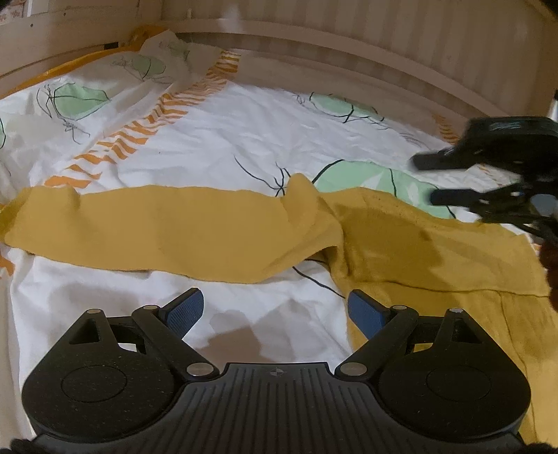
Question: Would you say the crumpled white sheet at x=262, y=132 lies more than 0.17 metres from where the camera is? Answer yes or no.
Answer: Yes.

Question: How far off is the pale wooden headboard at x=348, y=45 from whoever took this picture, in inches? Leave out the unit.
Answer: 28.9

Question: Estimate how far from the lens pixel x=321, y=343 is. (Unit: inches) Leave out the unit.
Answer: 6.0

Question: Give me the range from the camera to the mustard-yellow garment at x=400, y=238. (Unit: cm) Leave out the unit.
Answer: 25.2

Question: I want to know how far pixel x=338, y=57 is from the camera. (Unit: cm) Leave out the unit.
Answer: 79.1

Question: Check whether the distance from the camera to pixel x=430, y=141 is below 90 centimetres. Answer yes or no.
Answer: Yes.

